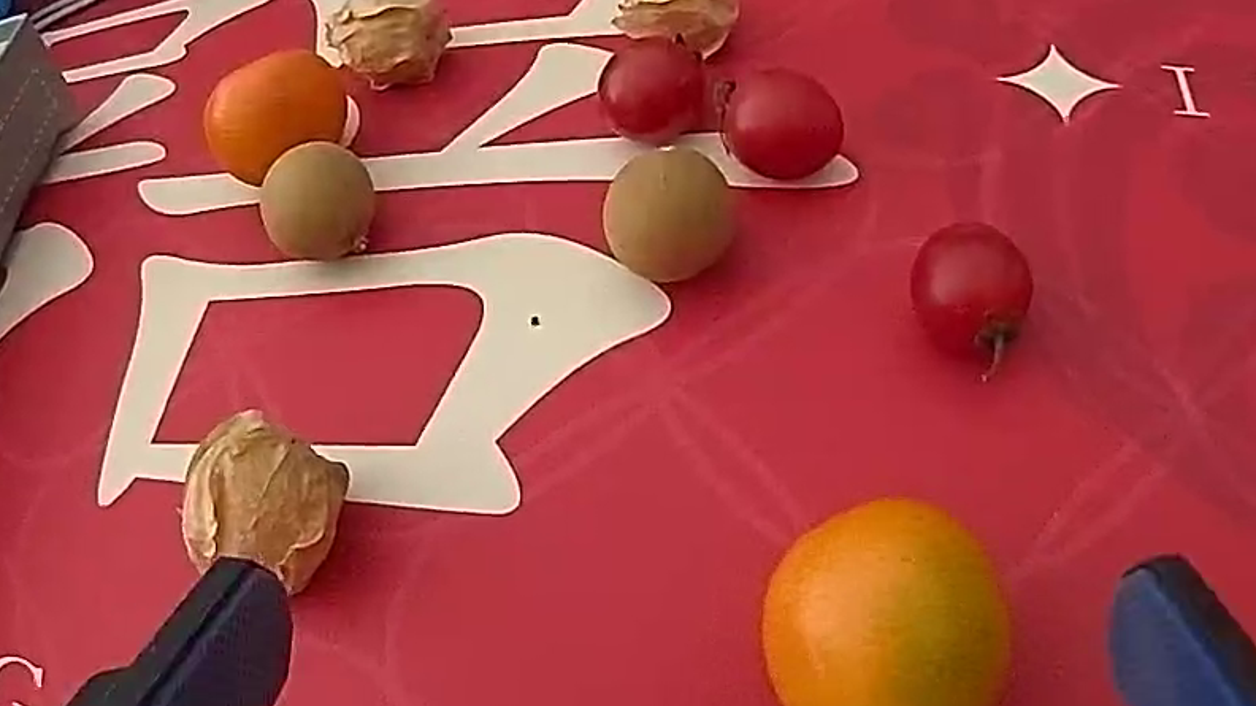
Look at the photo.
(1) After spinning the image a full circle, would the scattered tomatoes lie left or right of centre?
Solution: right
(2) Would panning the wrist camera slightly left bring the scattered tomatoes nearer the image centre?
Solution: no
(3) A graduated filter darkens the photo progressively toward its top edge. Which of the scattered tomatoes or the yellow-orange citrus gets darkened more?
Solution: the scattered tomatoes
